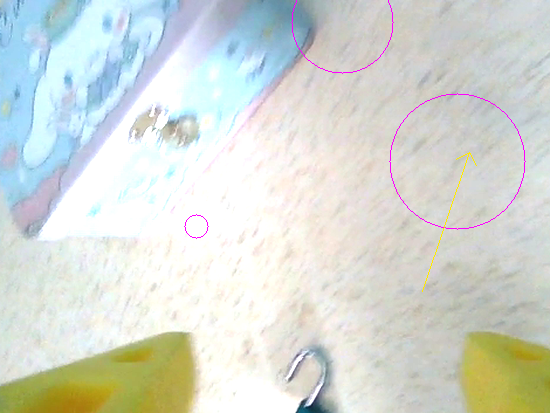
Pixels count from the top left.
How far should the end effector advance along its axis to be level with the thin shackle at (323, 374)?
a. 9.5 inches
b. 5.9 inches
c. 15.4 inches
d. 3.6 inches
d

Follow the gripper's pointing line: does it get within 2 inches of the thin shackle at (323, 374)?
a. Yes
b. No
b

